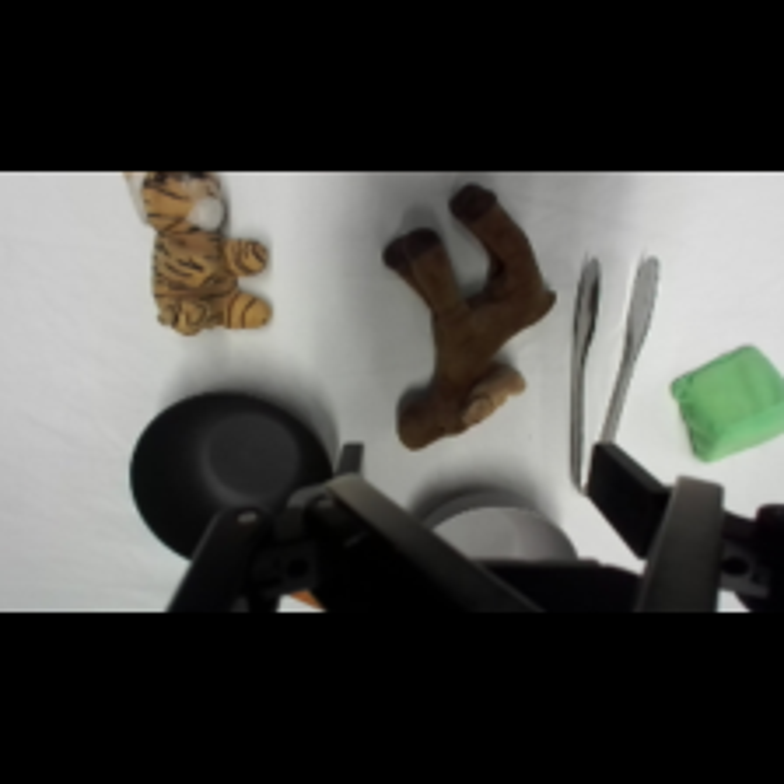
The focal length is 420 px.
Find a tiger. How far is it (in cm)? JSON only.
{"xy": [197, 253], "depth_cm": 30.1}
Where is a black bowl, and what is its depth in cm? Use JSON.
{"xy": [225, 470], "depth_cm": 42.2}
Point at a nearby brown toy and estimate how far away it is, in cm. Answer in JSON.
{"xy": [467, 316], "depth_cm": 34.2}
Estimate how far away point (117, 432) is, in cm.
41.1
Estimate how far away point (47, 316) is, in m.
0.378
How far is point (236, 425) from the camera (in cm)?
40.9
